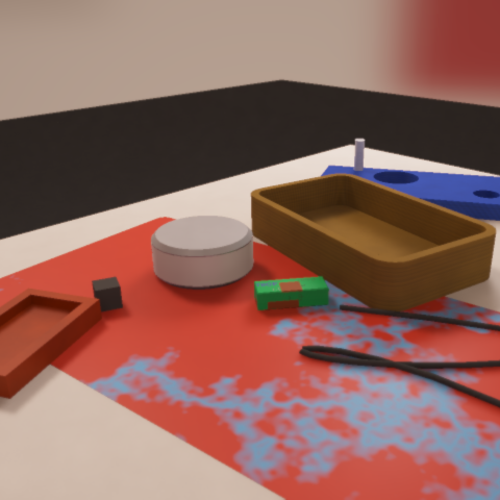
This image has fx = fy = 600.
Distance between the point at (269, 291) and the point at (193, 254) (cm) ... 6.8
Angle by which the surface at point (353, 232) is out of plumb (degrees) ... 90
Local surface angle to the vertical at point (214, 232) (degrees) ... 90
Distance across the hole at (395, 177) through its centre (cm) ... 5.2
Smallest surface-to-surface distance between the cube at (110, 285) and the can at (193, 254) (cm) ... 3.8
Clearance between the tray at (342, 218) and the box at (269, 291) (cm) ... 1.5
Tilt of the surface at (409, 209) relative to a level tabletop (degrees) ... 90
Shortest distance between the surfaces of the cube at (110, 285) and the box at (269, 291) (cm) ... 10.0
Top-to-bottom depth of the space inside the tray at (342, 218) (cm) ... 3.3
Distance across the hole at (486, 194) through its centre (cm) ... 2.8
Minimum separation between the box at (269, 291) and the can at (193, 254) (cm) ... 2.8
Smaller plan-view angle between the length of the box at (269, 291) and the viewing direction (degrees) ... 84
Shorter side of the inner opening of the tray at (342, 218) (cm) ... 11.0
